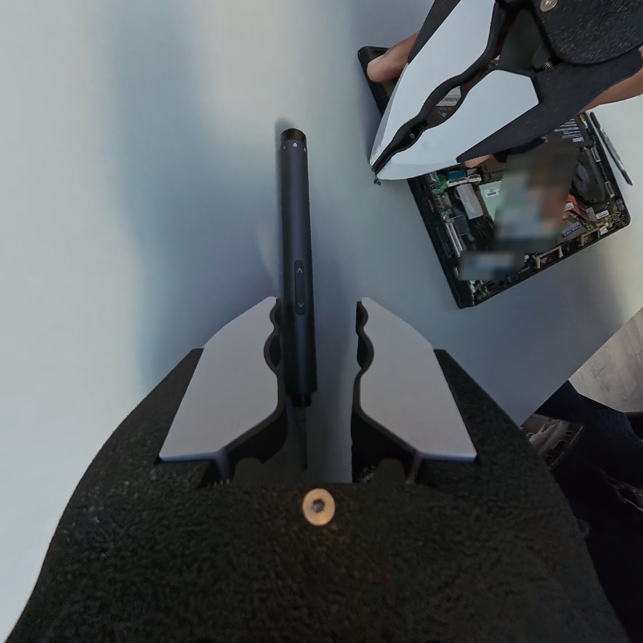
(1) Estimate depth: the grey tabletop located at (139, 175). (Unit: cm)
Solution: 13.7
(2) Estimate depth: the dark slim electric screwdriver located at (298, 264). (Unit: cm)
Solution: 14.9
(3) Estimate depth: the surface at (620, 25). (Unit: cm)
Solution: 10.7
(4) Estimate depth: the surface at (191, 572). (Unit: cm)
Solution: 4.1
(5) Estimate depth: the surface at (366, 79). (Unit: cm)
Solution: 21.0
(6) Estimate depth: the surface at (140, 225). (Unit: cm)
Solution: 13.3
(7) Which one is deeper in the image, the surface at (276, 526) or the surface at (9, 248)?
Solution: surface at (9, 248)
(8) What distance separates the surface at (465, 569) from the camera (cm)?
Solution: 4.2
